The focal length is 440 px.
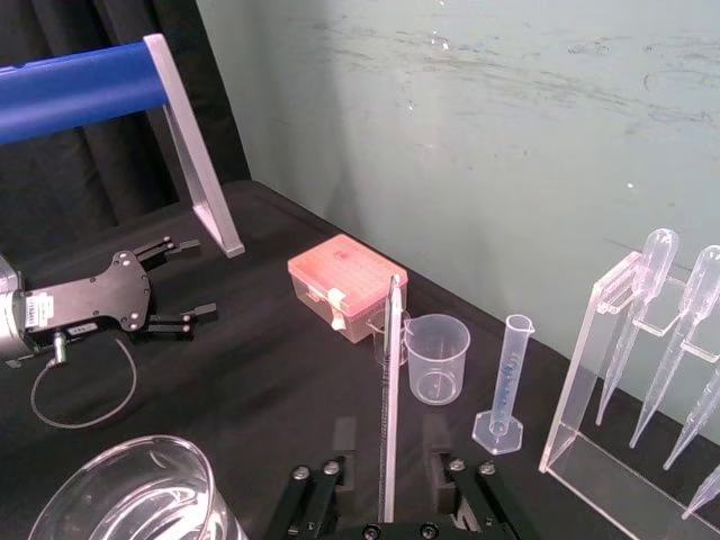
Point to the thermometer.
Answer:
(390, 417)

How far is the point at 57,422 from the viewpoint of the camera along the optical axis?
0.428m

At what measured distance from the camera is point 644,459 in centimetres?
34.6

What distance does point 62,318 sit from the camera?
1.198ft

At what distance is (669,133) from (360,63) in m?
0.562

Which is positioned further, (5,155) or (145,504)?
(5,155)

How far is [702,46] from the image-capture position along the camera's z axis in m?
0.449

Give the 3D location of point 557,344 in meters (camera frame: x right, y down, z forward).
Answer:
(0.350, 0.123, 0.800)

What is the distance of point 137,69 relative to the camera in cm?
50.5

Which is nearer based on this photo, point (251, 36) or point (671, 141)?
point (671, 141)

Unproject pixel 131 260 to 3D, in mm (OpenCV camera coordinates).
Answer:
(-216, -16, 408)

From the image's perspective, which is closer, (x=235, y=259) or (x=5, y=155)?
(x=235, y=259)

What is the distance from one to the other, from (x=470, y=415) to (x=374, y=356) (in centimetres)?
11.4

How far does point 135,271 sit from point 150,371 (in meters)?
0.128

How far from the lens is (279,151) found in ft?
4.282

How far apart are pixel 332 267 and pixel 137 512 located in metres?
0.295

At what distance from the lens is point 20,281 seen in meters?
0.605

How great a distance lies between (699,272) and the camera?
0.207 meters
